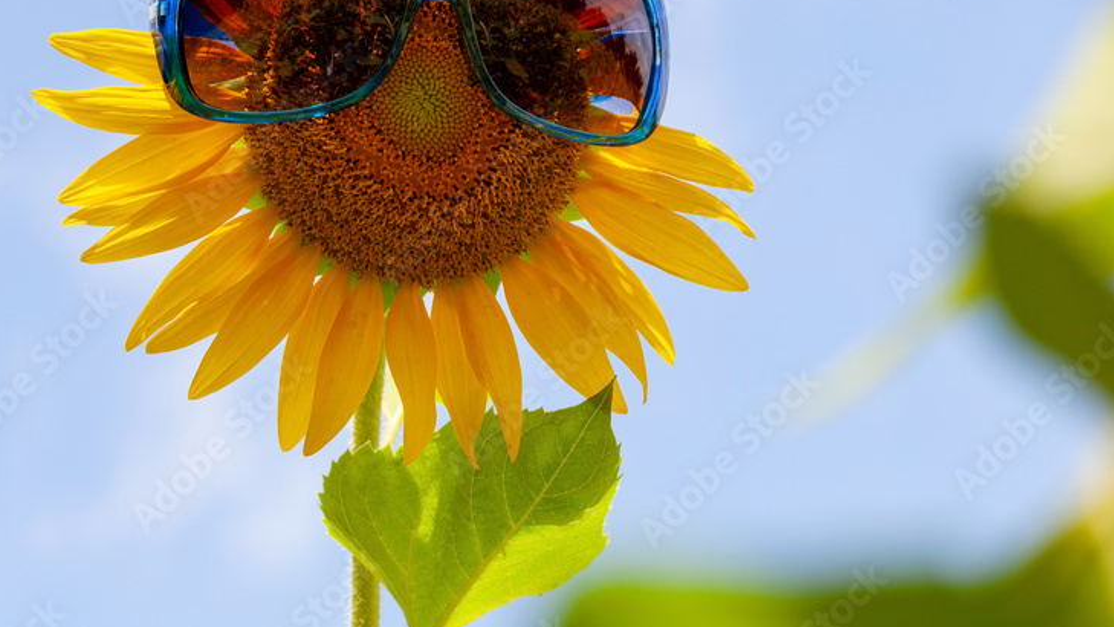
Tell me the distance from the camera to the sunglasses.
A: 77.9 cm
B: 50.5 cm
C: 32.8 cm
C
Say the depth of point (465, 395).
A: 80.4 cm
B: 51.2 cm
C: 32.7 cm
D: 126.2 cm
C
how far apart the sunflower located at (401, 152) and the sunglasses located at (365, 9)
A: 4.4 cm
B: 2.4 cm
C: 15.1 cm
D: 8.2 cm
A
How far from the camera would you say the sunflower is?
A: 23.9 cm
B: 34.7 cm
B
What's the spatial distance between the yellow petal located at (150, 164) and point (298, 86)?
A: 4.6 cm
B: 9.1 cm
A
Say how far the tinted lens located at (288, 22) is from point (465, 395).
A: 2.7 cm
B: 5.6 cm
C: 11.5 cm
C
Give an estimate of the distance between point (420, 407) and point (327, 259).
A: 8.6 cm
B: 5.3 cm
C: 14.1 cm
B
